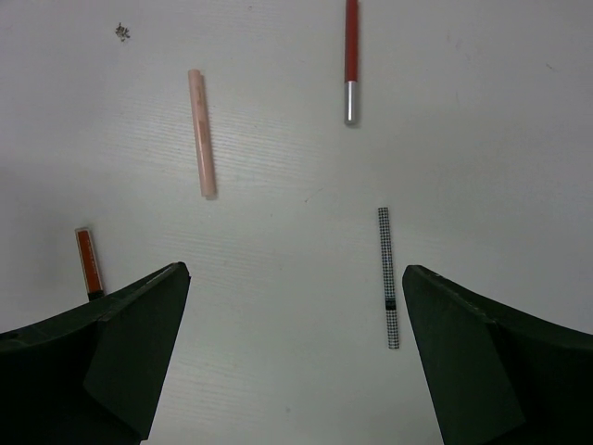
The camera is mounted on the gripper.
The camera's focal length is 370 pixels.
Is the pink pencil seen at column 202, row 133 to the gripper's left or to its right?
Answer:
I'm going with left.
How much left-right adjustment before the fingers are lined up with the short red-and-black stick seen at column 90, row 264 in meters? Round it.
Answer:
Just about 0.20 meters to the left.
find the forward offset of the pink pencil seen at column 202, row 133 from the fingertips along the gripper's pointing direction
Use meters. Round it.
Answer:
Still 0.22 meters.
Robot, how far are your fingertips from the thin grey pencil seen at column 387, row 278 in meters? Round it.
Answer:
About 0.21 meters from the thin grey pencil seen at column 387, row 278.
